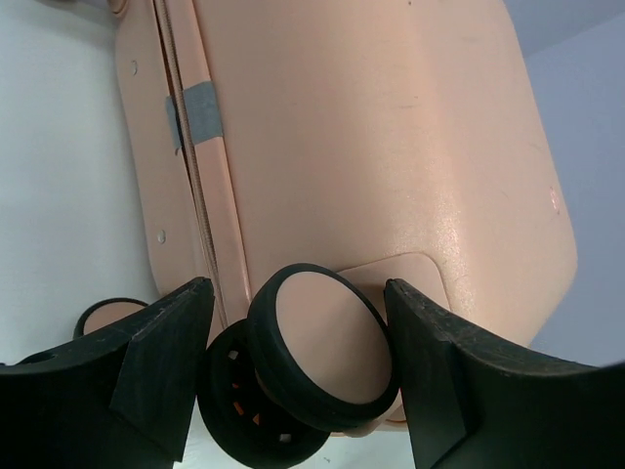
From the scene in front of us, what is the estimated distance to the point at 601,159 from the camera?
729mm

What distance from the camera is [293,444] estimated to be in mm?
117

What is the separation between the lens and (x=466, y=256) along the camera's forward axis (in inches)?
6.73

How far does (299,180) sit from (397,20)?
8.7 centimetres

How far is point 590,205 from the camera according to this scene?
0.737 m

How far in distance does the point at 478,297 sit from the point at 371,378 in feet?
0.260

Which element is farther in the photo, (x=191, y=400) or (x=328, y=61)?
(x=328, y=61)

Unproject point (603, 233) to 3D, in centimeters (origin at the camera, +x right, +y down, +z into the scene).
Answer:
(55.0, -1.3, 72.2)

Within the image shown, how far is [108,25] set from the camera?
316mm

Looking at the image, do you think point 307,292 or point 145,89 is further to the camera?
point 145,89

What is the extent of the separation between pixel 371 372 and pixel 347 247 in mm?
55

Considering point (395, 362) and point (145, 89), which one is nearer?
point (395, 362)

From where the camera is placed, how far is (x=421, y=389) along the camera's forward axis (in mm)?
96

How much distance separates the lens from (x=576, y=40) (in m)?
0.768

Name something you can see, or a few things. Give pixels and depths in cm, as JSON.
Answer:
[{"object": "wheel", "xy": [322, 347], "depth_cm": 11.3}]

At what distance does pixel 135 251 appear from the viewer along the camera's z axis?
11.52 inches

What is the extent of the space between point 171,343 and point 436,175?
0.130 meters

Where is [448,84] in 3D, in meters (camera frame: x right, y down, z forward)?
(0.069, -0.080, 0.196)
